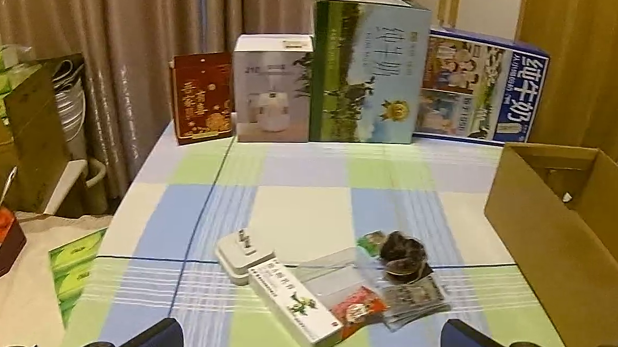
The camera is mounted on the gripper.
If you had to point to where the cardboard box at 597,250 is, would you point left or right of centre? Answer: Right.
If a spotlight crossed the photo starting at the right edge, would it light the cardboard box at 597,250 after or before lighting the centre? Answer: Before.
